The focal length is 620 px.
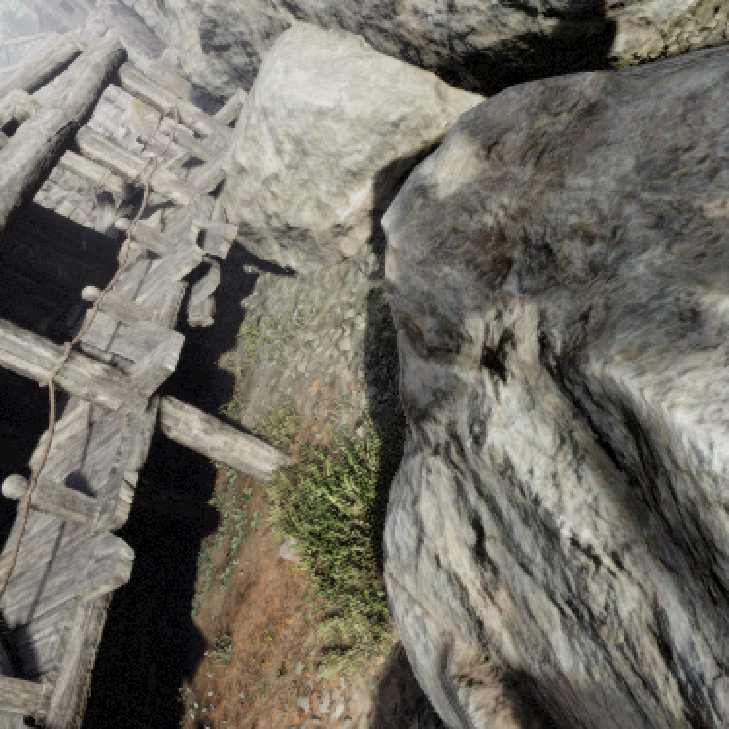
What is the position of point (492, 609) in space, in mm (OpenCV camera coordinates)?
(567, 1083, 2833)

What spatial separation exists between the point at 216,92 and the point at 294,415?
7.18m

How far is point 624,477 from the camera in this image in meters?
1.88

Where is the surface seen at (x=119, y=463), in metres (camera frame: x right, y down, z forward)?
(-2.34, 0.93, 5.94)

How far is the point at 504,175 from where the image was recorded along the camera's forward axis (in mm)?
2828

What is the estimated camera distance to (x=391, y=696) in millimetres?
5180

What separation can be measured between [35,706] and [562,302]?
463cm

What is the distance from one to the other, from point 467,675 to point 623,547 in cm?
140

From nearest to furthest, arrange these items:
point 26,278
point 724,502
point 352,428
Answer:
point 724,502 → point 352,428 → point 26,278

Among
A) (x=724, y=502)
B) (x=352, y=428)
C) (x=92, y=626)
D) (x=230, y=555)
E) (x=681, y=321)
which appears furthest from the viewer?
(x=230, y=555)

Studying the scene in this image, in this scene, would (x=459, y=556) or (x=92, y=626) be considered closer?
(x=459, y=556)

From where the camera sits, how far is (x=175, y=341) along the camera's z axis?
21.0 ft

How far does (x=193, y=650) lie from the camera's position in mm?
7522

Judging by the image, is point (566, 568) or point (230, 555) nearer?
point (566, 568)

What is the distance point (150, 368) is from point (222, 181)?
13.9 ft

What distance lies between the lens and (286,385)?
8637 mm

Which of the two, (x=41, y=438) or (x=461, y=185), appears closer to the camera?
(x=461, y=185)

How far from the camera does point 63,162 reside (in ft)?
38.0

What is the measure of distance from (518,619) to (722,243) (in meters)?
1.69

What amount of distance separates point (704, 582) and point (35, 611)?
18.0 feet

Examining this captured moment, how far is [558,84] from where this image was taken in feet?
9.08

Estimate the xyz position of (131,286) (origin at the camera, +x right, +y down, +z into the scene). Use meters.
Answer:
(-3.45, -1.16, 9.07)

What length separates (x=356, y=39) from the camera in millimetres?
8131
